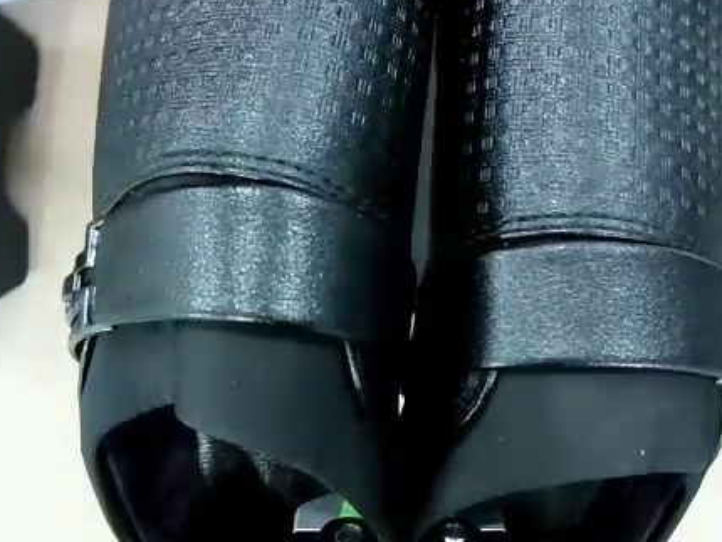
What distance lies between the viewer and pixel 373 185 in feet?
0.368

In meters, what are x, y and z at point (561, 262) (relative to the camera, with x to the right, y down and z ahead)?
(0.034, -0.002, 0.100)

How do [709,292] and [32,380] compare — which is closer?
[709,292]

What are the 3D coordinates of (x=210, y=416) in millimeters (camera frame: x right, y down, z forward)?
(-25, 24, 97)

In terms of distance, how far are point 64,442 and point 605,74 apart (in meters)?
0.392

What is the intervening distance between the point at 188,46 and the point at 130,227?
0.116ft

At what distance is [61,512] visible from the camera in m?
0.370

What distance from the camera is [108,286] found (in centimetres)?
10.8

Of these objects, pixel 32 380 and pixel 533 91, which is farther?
pixel 32 380

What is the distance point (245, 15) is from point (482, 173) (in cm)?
5.4

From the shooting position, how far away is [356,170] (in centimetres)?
11.0

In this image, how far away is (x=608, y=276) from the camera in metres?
0.097

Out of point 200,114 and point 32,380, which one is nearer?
point 200,114

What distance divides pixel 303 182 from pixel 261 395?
37 mm

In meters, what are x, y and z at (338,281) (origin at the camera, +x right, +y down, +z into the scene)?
(-0.004, 0.002, 0.104)

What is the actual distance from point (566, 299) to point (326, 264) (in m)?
0.041

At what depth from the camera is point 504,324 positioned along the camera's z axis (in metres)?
0.102

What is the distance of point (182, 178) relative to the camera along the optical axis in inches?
4.10

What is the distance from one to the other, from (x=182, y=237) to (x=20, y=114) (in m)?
0.341

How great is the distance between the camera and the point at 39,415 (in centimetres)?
36.9

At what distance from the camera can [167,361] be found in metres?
0.099
